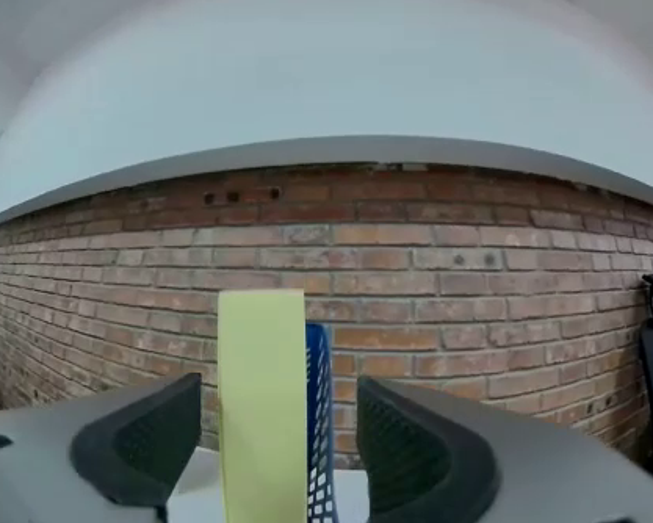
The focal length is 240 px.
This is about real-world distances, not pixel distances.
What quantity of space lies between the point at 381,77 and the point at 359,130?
0.19 metres

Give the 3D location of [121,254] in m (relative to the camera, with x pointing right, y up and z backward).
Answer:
(-0.618, 0.027, -0.556)

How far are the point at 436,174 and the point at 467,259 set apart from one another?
0.22 meters

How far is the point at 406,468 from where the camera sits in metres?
0.06

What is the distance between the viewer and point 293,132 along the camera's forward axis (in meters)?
0.46

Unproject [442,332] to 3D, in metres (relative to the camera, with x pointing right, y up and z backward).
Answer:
(0.257, -0.152, -0.498)

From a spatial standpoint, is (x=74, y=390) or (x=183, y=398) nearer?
(x=183, y=398)

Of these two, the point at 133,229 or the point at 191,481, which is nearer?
the point at 191,481

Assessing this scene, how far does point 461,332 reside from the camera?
497mm

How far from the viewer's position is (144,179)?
21.25 inches

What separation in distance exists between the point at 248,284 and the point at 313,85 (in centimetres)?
49.6

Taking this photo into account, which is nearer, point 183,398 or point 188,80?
point 183,398

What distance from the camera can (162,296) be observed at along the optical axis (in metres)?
0.52

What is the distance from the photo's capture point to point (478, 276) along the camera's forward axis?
52.4 centimetres

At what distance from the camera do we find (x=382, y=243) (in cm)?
54.6

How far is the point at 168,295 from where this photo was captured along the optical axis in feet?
1.72

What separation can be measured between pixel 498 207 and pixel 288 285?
1.859 feet

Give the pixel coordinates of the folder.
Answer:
[265, 453]
